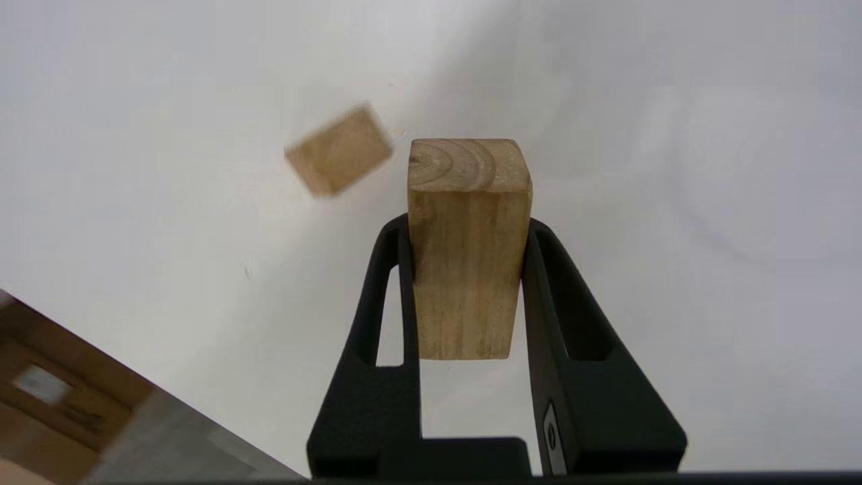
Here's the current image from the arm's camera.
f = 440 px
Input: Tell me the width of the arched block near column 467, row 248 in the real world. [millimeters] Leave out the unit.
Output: 28
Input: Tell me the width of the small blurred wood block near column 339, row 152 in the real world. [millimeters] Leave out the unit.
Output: 30
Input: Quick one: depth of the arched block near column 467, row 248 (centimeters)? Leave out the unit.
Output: 10.9
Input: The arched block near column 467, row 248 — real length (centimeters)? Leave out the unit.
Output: 6.4
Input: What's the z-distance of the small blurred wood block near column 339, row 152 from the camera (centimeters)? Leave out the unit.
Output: 19.2
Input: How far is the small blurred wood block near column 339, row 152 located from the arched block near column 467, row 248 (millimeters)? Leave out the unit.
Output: 107
